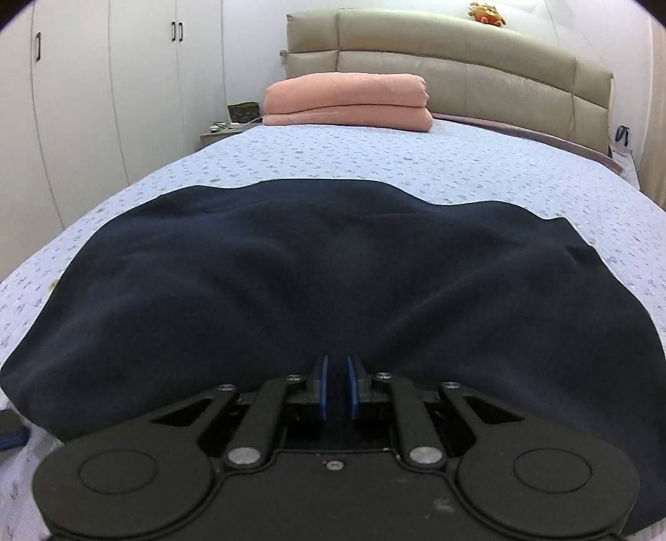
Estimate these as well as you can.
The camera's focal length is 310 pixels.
Operator: So how far away from us is the point at (434, 131) in this picture, in mm? Tell me briefly.
Robot: 984 mm, roughly.
Operator: Can you see the beige padded headboard? Return a boolean.
Robot: True
Operator: Looking at this photo, is the floral light-blue bedspread @ (416, 162) farther from the camera than the point at (165, 80)? Return a boolean.
Robot: False
Operator: How far away from the viewer does the point at (145, 76) sit, in mm? Answer in a sentence.
Robot: I'd estimate 1042 mm.
